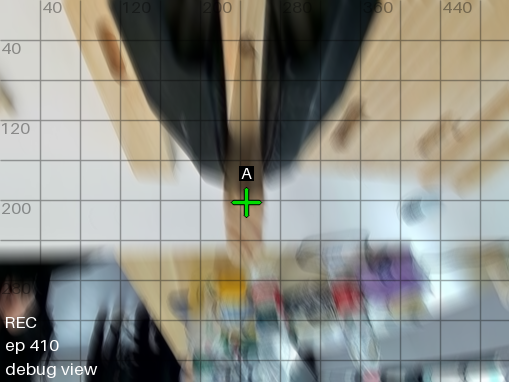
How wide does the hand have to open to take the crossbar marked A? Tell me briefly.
It's about 1.1 cm across.
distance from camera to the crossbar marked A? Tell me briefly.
Approximately 7.3 cm.
